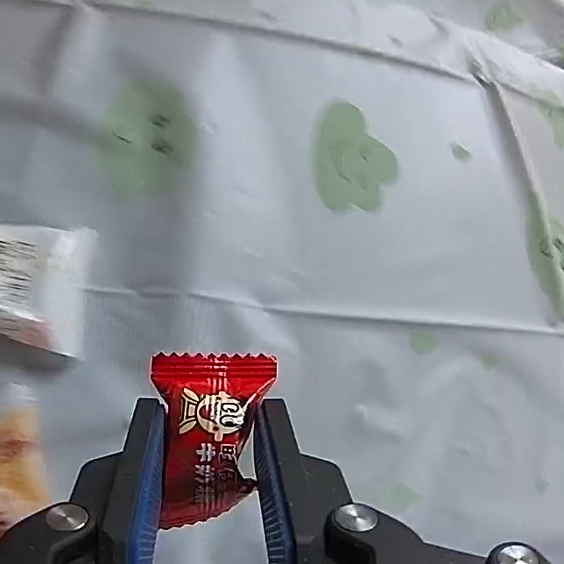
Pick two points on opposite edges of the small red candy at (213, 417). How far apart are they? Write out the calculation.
Real size ≈ 3.7 cm
Opposite edges: (213, 354), (213, 518)
Size in the image = 518 − 354 = 164 px
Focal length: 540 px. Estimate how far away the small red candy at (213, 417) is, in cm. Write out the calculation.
Distance = focal length × real size / size in the image = 540 × 3.7 / 164 = 12.2 cm
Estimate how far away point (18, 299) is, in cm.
17.7
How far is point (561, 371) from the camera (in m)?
0.211
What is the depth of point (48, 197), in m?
0.210
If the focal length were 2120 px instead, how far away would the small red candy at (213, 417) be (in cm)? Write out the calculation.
Distance = focal length × real size / size in the image = 2120 × 3.7 / 164 = 47.8 cm
